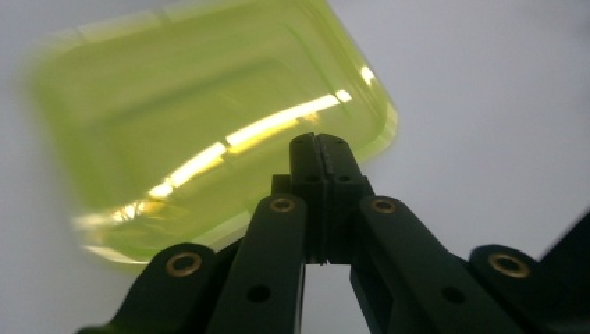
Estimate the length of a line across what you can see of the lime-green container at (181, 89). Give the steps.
Actual size: about 20.4 cm
Edges: (65, 163), (370, 72)
Size in the image = sqrt((370 - 65)^2 + (163 - 72)^2) = 318 px
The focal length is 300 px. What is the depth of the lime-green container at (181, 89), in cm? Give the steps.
Distance = focal length * actual size / size in the image = 300 * 20.4 / 318 = 19.2 cm
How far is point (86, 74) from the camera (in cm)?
17.8
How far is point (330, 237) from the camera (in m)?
0.086
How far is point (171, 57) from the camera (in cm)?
19.4
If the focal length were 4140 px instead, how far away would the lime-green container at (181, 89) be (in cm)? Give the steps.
Distance = focal length * actual size / size in the image = 4140 * 20.4 / 318 = 265.6 cm
